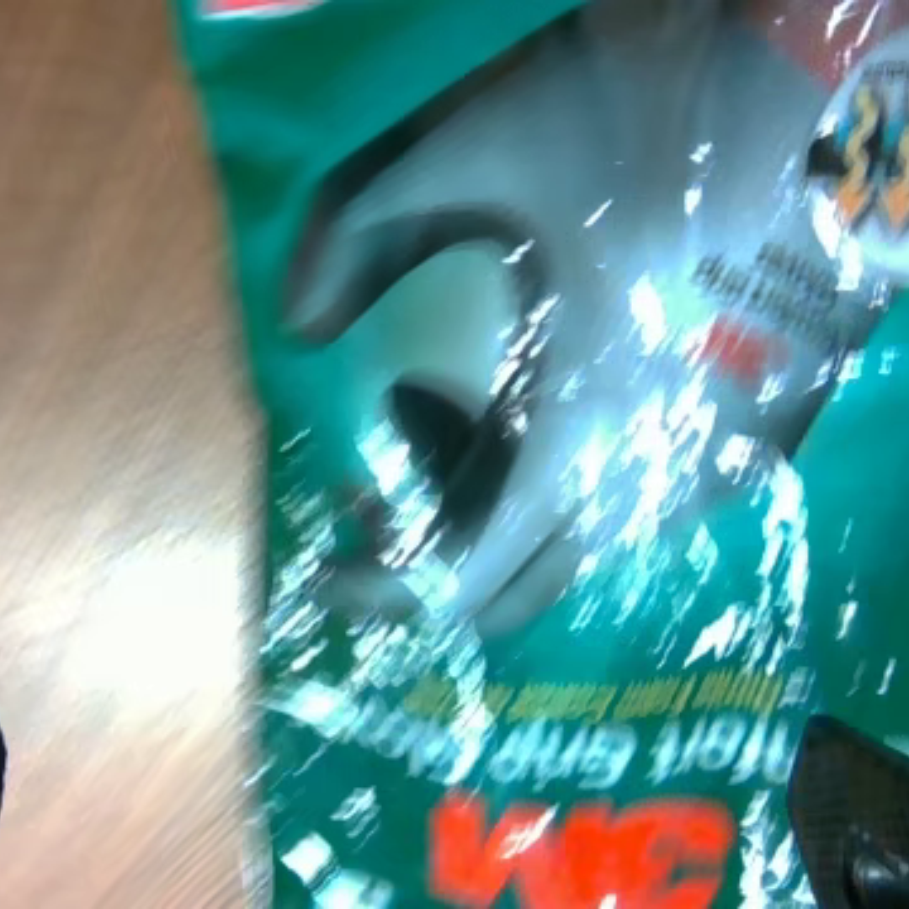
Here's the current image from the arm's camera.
1. TCP to the package located at [657, 430], side/vertical/depth components? Reply in plain English.
Estimate: 4.1 centimeters to the right, 2.0 centimeters up and 4.9 centimeters forward.
